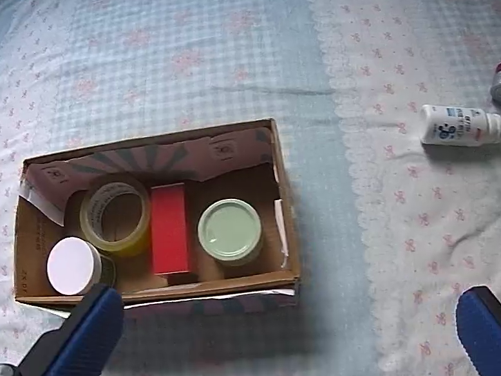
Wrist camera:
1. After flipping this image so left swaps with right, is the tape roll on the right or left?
Right
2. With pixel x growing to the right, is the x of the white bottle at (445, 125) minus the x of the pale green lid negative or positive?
Positive
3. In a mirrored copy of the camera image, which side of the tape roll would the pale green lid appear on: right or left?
Left
